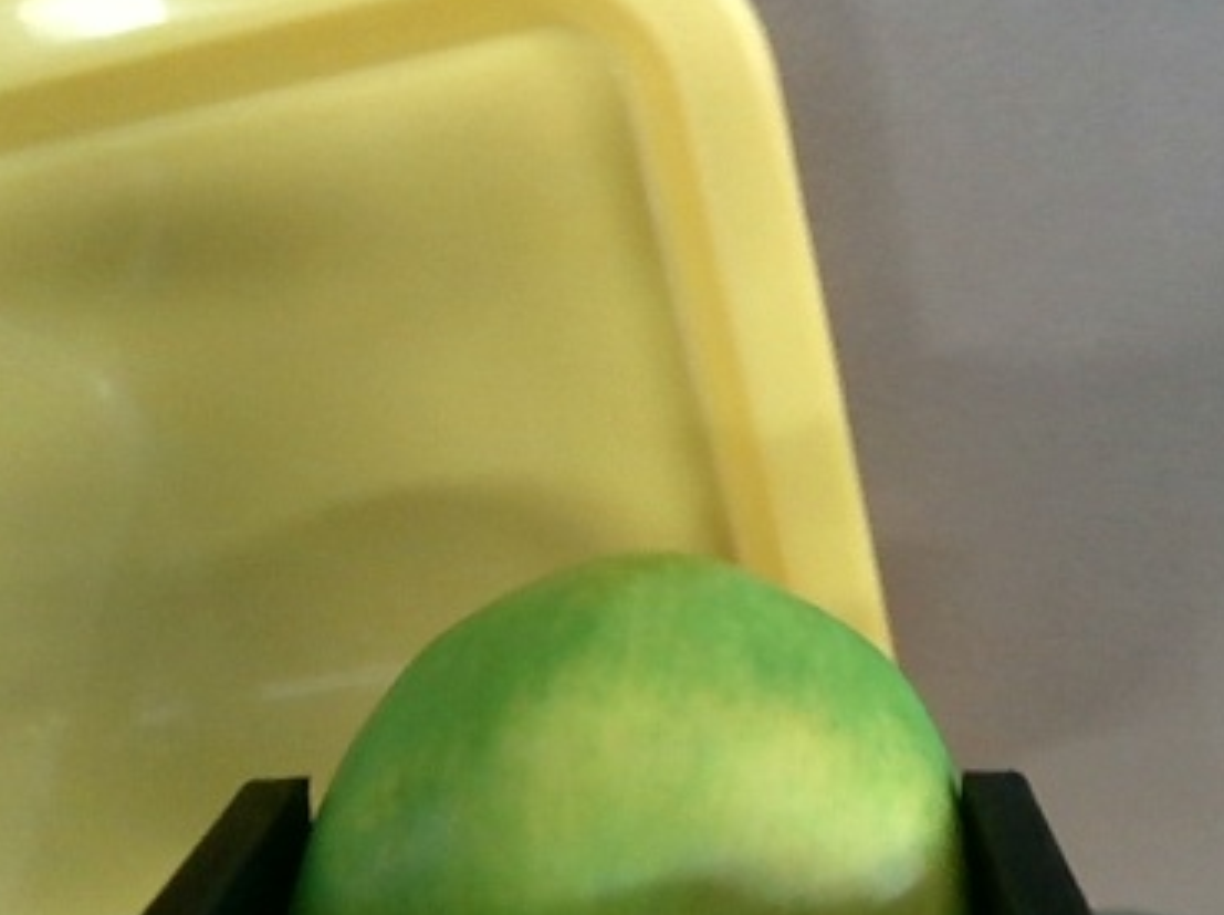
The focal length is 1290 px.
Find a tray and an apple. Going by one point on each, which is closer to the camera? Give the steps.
Tray: at (150, 343), depth ~ 22.4 cm
Apple: at (635, 827), depth ~ 12.1 cm
Comparison: 12.1 < 22.4
Closer: apple
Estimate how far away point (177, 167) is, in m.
0.214
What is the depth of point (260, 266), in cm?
22.0
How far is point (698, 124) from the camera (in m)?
0.185
